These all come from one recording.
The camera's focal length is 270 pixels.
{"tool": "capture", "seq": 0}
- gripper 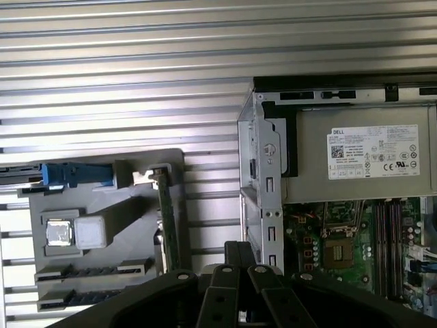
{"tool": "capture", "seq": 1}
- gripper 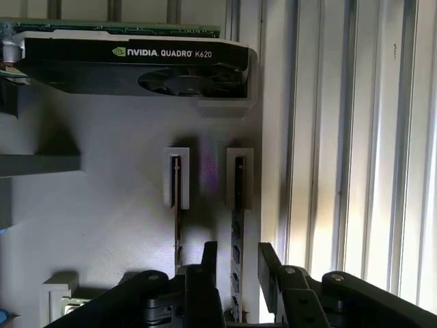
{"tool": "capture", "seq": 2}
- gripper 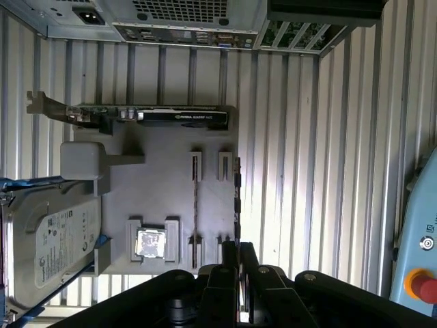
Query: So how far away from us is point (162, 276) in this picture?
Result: Its depth is about 10.8 cm.
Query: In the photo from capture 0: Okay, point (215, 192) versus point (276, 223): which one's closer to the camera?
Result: Looks like point (276, 223).
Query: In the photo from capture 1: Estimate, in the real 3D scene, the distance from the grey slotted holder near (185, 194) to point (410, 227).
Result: roughly 15.9 cm
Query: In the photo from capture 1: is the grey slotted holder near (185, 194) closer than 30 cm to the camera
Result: Yes.
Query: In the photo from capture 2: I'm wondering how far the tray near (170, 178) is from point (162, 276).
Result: That's roughly 23.6 cm.
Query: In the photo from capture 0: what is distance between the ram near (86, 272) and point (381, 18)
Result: About 53.6 cm.
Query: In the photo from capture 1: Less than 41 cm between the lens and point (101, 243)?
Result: Yes.
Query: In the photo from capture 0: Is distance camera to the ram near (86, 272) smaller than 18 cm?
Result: No.
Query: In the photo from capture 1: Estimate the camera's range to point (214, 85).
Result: Close to 13.1 cm.
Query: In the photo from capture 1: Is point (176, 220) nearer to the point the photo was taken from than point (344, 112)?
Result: Yes.
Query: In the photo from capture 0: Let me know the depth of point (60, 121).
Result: Roughly 37.5 cm from the viewpoint.
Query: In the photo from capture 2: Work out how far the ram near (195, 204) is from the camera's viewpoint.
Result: 33.9 cm.
